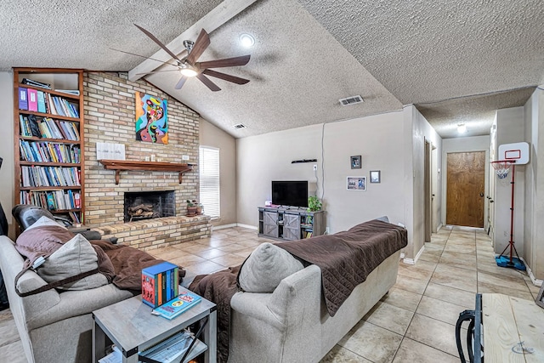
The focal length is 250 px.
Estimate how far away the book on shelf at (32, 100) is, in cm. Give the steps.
Edge pixels: (32, 88), (32, 111)
Physical size ≈ 33.2 cm
Size in pixels = 111 - 88 = 23 px
Depth = focal length * physical size / size in pixels = 250 * 33.2 / 23 = 360.9 cm
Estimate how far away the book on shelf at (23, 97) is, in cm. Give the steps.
Edge pixels: (22, 87), (23, 110)
Physical size ≈ 32.2 cm
Size in pixels = sqrt((23 - 22)^2 + (110 - 87)^2) = 23 px
Depth = focal length * physical size / size in pixels = 250 * 32.2 / 23 = 350.0 cm
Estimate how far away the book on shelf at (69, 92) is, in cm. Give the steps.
Edge pixels: (55, 91), (79, 91)
Physical size ≈ 39.9 cm
Size in pixels = 79 - 55 = 24 px
Depth = focal length * physical size / size in pixels = 250 * 39.9 / 24 = 415.6 cm
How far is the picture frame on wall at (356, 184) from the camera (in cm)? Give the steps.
Edge pixels: (346, 183), (366, 183)
Physical size ≈ 36.7 cm
Size in pixels = 366 - 346 = 20 px
Depth = focal length * physical size / size in pixels = 250 * 36.7 / 20 = 458.8 cm
